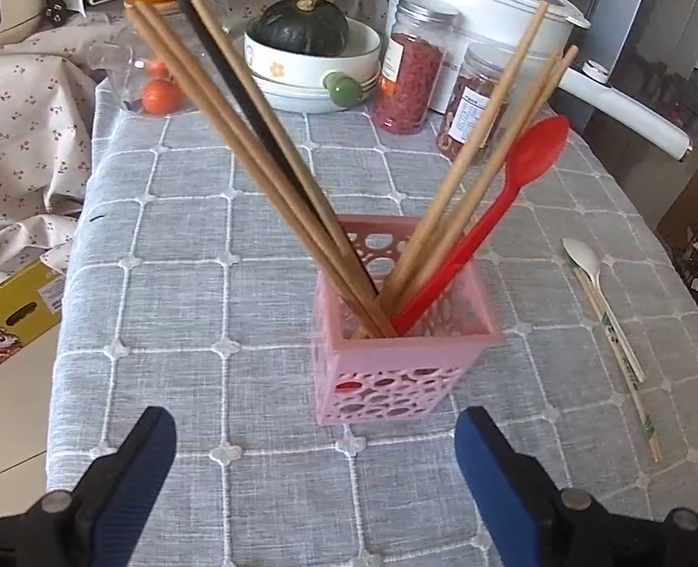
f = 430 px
As for pixel (524, 433) and pixel (107, 160), the farther away is pixel (107, 160).
Judging by eye, pixel (620, 333) is 320mm from the camera.
Pixel (560, 531) lies at roughly 67mm from the camera.
The distance from pixel (107, 160) to pixel (128, 504) is 376mm.
